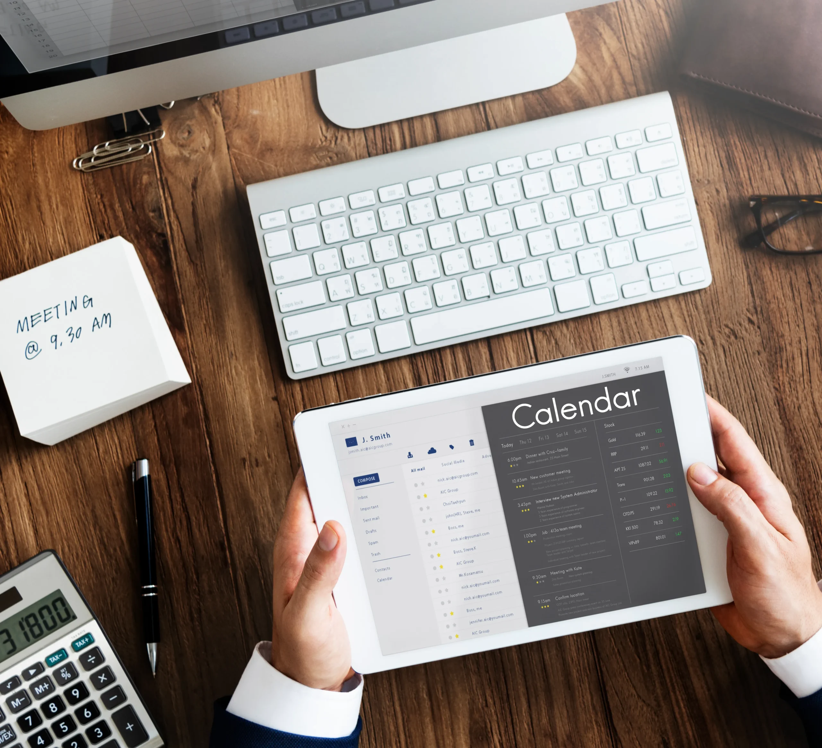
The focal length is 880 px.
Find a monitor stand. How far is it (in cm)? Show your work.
Location: (447, 72)
Opposite edges: (321, 102), (575, 45)
Size in the image = √((575 - 321)² + (102 - 45)²) = 260 px
Real size ≈ 17.7 cm
Distance = focal length · real size / size in the image = 880 · 17.7 / 260 = 59.9 cm
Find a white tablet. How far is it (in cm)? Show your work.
Location: (518, 505)
Opposite edges: (320, 524), (715, 462)
Size in the image = √((715 - 320)² + (524 - 462)²) = 400 px
Real size ≈ 23.9 cm
Distance = focal length · real size / size in the image = 880 · 23.9 / 400 = 52.6 cm
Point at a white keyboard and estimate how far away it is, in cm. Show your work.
Location: (478, 234)
Opposite edges: (268, 284), (689, 188)
Size in the image = √((689 - 268)² + (284 - 188)²) = 432 px
Real size ≈ 28.4 cm
Distance = focal length · real size / size in the image = 880 · 28.4 / 432 = 57.9 cm
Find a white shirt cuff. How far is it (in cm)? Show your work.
Location: (293, 700)
Opposite edges: (238, 684), (356, 720)
Size in the image = √((356 - 238)² + (720 - 684)²) = 123 px
Real size ≈ 7.5 cm
Distance = focal length · real size / size in the image = 880 · 7.5 / 123 = 53.7 cm
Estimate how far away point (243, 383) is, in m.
0.60
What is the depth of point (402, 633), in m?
0.53
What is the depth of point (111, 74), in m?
0.50
